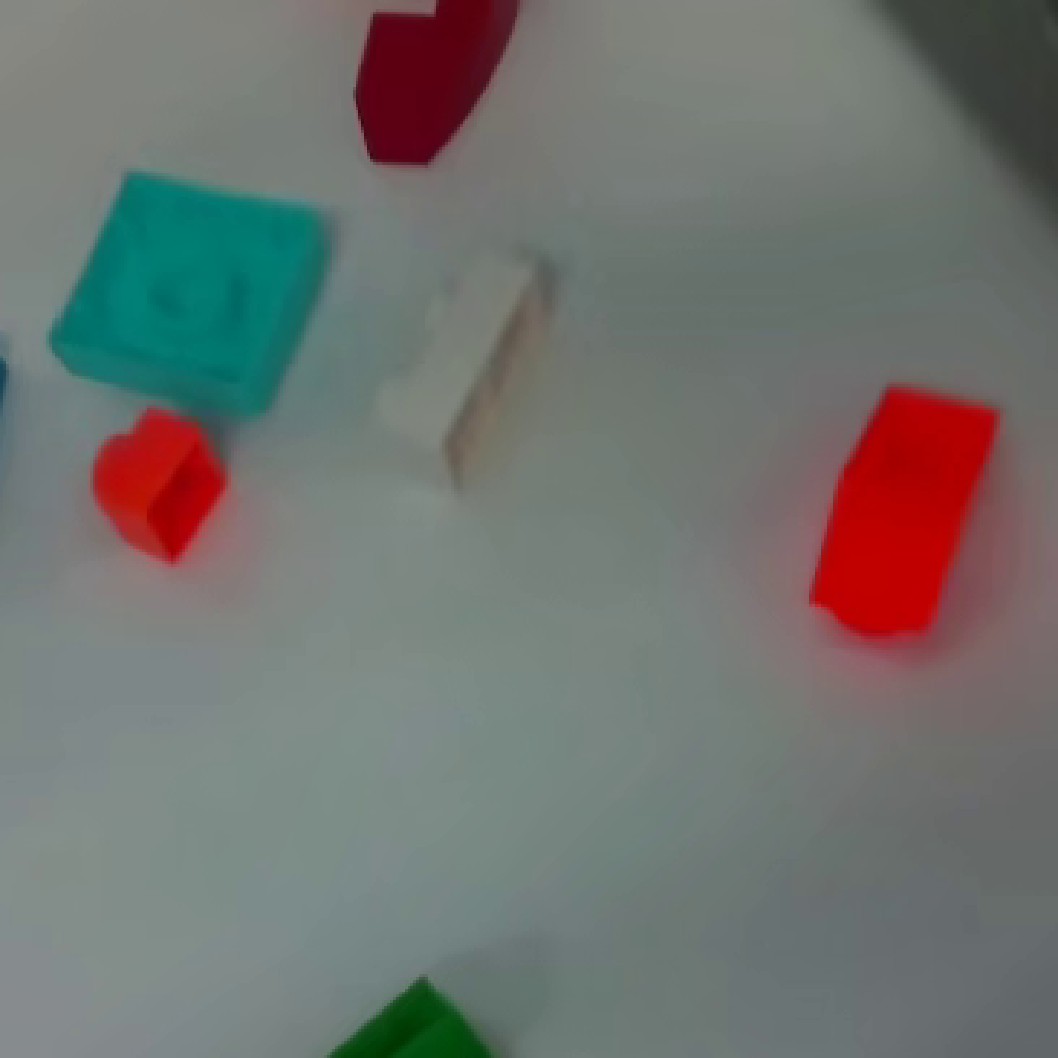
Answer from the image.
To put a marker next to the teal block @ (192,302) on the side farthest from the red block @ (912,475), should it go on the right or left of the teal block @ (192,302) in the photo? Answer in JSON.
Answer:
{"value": "left"}
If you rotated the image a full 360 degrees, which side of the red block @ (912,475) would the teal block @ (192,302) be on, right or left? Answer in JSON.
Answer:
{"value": "left"}
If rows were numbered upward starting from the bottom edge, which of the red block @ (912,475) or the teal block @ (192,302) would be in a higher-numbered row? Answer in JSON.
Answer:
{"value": "the teal block"}
